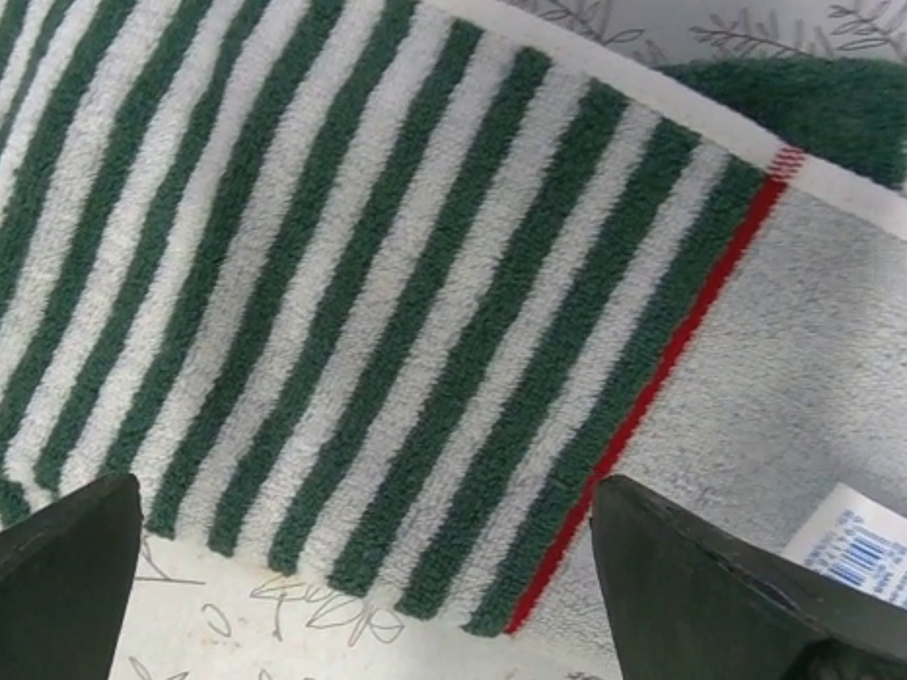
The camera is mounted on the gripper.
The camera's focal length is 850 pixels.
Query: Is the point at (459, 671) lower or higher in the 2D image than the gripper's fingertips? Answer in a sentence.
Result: In the 2D image, the point at (459, 671) appears lower than the gripper's fingertips.
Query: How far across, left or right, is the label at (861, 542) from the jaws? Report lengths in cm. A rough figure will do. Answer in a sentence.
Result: I'd say 10 cm right.
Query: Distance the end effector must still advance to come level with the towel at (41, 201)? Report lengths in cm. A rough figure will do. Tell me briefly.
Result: Something like 8 cm.
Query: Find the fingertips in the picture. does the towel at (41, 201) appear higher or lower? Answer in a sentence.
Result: The towel at (41, 201) is higher in the picture.
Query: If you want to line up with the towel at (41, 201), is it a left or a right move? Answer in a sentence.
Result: Pretty sure it's left.
